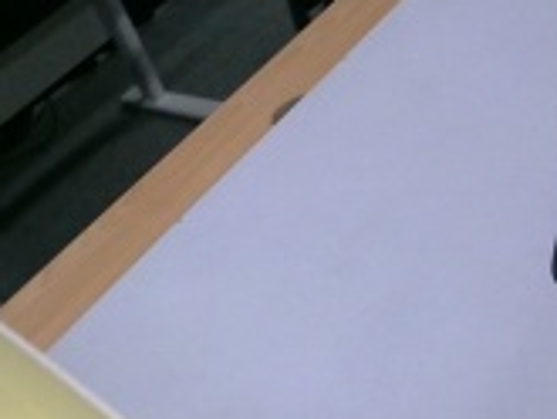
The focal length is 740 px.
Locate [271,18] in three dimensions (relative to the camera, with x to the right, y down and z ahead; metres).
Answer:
(-0.023, -0.562, 2.150)

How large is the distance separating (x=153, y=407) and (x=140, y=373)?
0.088ft

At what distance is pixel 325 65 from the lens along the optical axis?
631mm

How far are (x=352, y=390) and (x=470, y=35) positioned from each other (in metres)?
0.32

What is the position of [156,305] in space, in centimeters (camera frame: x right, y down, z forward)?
(-7.4, 5.8, 44.0)

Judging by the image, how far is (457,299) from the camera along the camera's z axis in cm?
37.6

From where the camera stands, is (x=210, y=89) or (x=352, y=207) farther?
(x=210, y=89)

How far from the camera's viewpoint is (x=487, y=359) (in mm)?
343

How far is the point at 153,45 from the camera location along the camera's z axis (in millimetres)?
2282

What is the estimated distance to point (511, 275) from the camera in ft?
1.23

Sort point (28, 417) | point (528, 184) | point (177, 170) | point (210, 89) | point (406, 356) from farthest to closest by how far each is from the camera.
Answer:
1. point (210, 89)
2. point (177, 170)
3. point (528, 184)
4. point (406, 356)
5. point (28, 417)

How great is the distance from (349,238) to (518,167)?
4.14 inches

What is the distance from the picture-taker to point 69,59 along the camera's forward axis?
1.84m

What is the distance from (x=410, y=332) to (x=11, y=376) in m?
0.19

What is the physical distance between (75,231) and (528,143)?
138.2 centimetres

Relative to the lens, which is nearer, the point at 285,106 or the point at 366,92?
the point at 366,92

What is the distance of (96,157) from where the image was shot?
191.8 centimetres

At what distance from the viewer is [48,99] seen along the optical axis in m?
2.29

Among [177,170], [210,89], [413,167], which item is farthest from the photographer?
[210,89]

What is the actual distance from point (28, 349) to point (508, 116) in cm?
35.3

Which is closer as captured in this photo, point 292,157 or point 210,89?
point 292,157

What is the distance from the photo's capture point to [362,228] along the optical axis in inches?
17.23

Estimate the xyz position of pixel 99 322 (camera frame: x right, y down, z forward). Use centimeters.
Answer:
(-11.0, 6.9, 44.4)
